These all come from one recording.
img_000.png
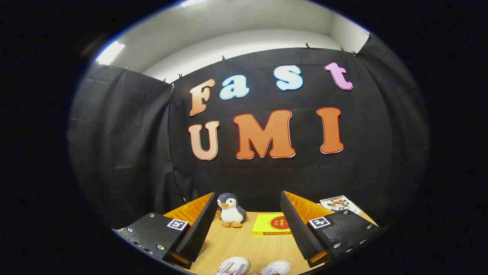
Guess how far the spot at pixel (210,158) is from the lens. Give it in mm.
929mm
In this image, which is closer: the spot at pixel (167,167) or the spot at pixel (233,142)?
the spot at pixel (233,142)
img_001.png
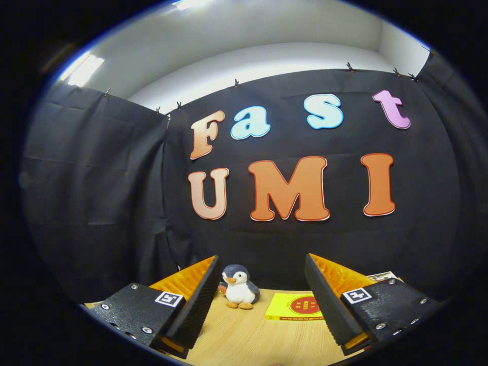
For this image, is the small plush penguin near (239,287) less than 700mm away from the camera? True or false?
true
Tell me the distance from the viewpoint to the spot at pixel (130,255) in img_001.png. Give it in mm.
860mm
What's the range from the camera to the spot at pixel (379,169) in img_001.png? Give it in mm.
528mm
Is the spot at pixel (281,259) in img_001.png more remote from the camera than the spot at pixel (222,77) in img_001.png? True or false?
false
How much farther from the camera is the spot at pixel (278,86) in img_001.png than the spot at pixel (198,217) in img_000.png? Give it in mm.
742mm
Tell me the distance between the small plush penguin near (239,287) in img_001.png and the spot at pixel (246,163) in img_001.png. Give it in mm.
650mm
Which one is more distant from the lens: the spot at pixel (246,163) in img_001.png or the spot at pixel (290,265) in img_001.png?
the spot at pixel (246,163) in img_001.png
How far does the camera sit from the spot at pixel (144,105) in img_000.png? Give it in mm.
891mm
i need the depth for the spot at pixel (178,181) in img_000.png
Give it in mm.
1030mm
